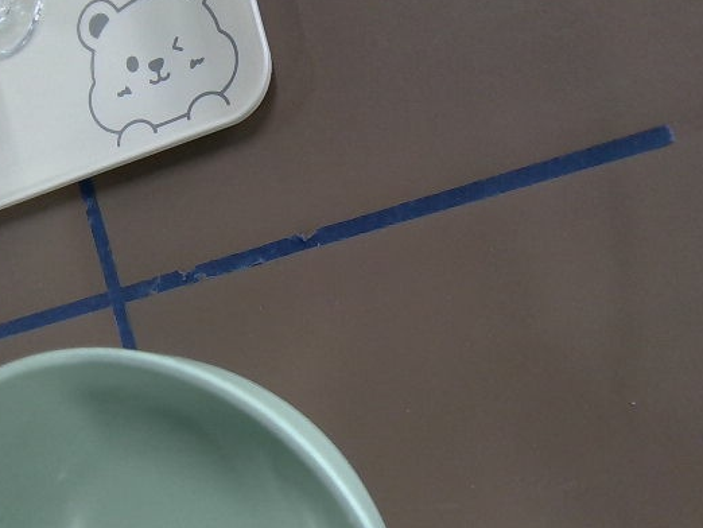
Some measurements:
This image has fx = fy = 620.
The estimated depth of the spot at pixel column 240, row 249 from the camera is 367 millimeters.
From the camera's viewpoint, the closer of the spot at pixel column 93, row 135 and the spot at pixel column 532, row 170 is the spot at pixel column 532, row 170.
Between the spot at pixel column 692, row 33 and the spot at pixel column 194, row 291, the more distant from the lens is the spot at pixel column 194, row 291.
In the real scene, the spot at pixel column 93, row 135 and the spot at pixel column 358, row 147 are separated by 170 millimeters, point to point.
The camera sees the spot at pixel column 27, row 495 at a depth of 185 millimeters.
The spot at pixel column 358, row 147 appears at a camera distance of 345 millimeters.
